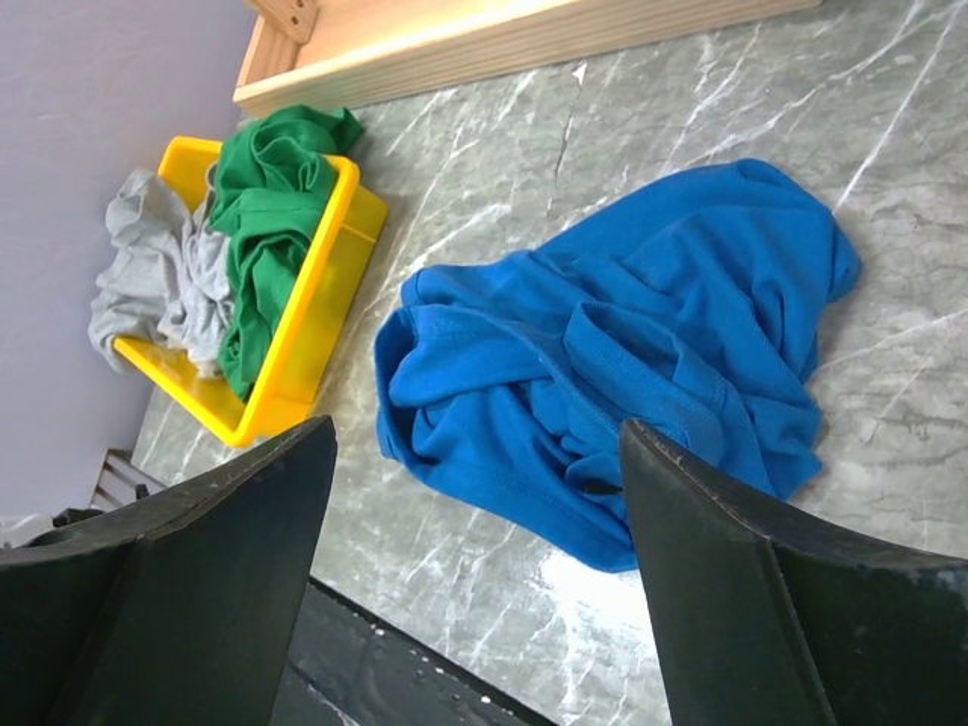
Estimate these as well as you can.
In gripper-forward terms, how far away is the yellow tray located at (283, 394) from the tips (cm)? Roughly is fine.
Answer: 21 cm
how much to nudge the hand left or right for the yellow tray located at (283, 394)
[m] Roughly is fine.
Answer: 0.17 m to the left
